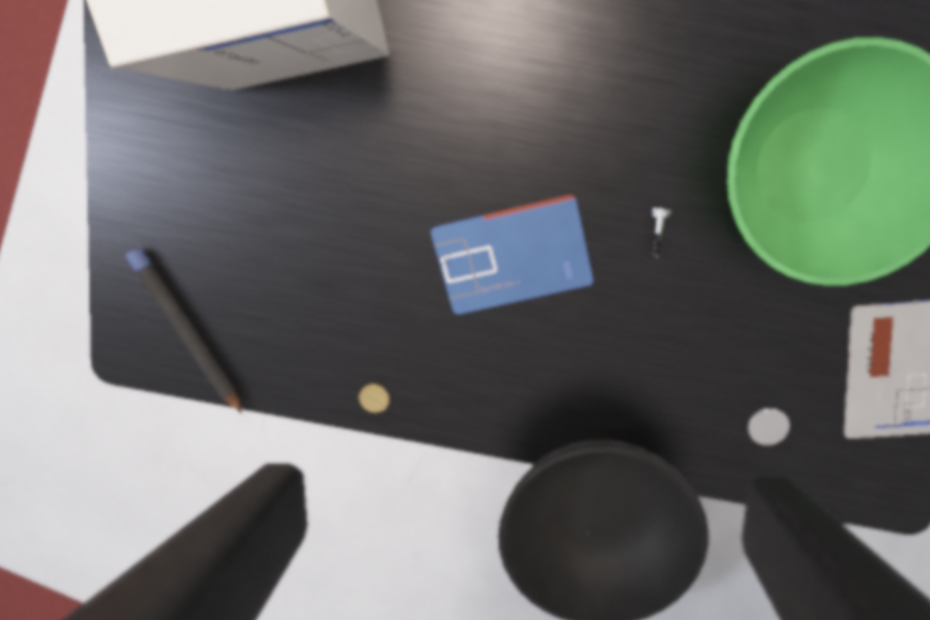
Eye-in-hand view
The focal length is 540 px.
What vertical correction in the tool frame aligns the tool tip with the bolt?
2.1 cm up.
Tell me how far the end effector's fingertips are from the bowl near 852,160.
I estimate 29.2 cm.
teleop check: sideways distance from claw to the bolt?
Roughly 7.2 cm right for the bolt.
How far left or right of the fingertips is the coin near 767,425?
About 14.8 cm right, I think.
